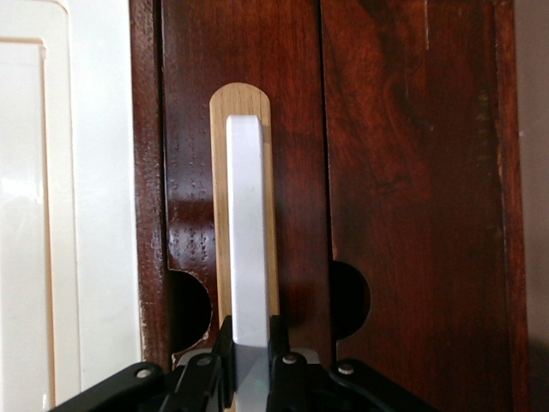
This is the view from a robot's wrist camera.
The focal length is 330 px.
**Question:** Depth to the spot at pixel (39, 327), please.
A. 67.5 centimeters B. 41.6 centimeters C. 15.8 centimeters D. 25.6 centimeters
**Answer:** C

**Question:** Is the spot at pixel (461, 84) more in the foreground than the spot at pixel (111, 398)?
A. No B. Yes
**Answer:** A

**Question:** Give the depth of the spot at pixel (186, 354) relative to the camera.
A. 15.4 centimeters B. 22.0 centimeters
**Answer:** A

